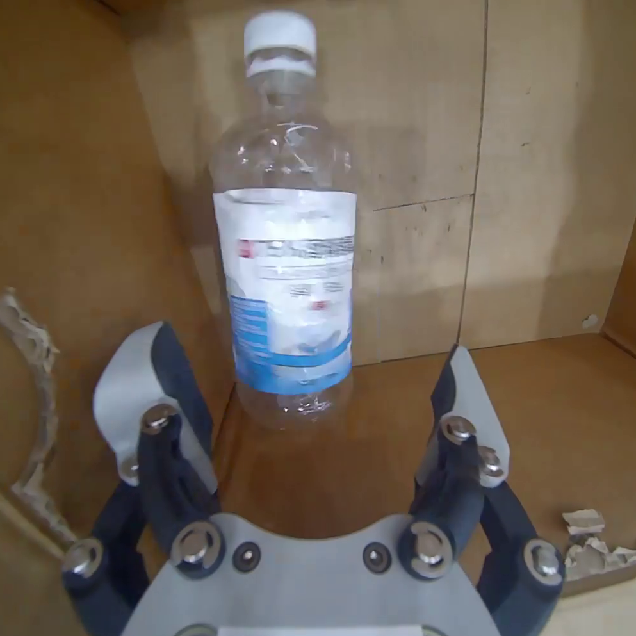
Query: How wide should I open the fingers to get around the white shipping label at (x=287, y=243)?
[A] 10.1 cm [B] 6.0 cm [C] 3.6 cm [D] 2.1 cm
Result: B
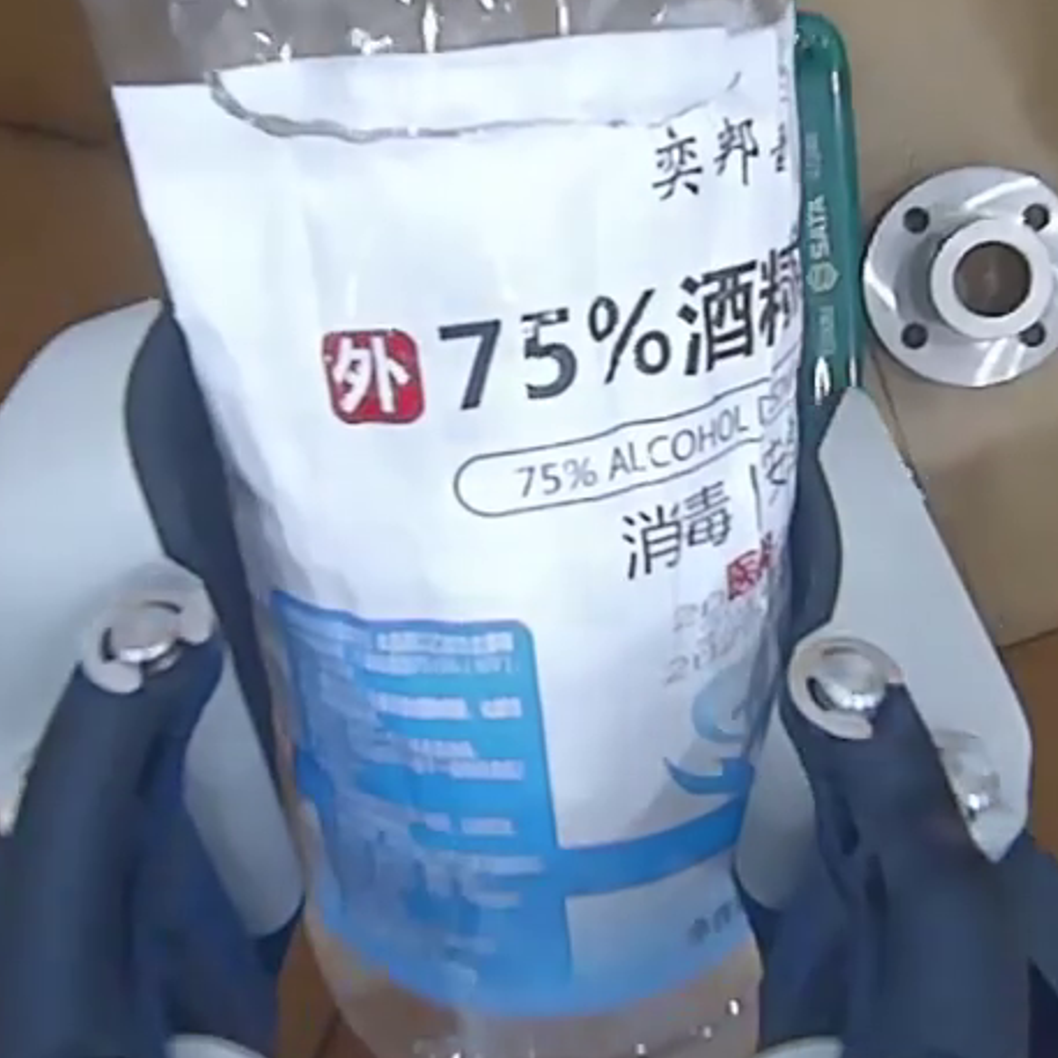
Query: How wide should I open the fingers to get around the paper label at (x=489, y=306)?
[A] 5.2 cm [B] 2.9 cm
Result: A
